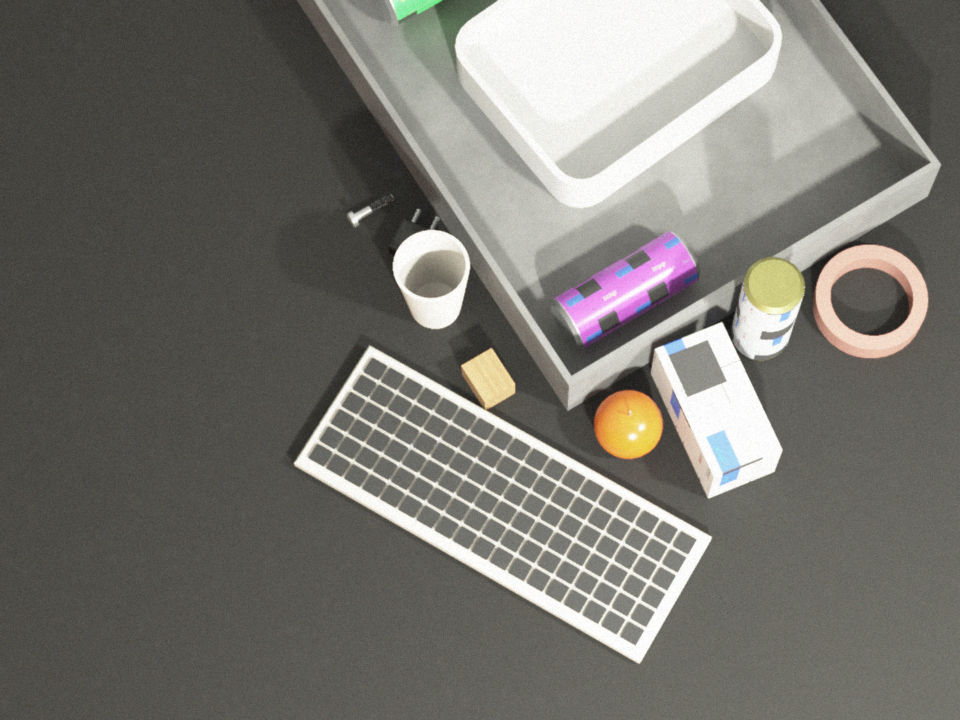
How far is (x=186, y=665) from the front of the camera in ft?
6.75

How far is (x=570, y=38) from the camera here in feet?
7.34

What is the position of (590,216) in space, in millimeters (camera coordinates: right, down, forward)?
(104, -135, 2183)

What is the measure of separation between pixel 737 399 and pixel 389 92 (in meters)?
0.46

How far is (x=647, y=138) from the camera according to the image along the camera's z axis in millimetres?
2204

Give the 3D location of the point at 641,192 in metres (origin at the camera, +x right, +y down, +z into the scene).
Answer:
(0.152, -0.158, 2.190)

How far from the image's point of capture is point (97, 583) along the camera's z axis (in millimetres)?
2081

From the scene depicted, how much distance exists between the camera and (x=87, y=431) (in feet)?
6.98

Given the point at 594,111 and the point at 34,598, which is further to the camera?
the point at 594,111

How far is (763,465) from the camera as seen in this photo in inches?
81.26

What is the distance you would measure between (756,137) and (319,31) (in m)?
0.43

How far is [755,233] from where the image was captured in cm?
217.5

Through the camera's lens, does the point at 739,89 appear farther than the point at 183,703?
Yes

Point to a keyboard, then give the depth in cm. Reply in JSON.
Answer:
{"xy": [504, 503], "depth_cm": 208.1}

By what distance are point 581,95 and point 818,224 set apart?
0.843ft

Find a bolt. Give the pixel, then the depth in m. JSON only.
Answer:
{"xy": [368, 210], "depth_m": 2.180}

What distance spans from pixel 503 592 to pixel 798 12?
62.5 cm

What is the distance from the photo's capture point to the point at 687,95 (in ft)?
7.28
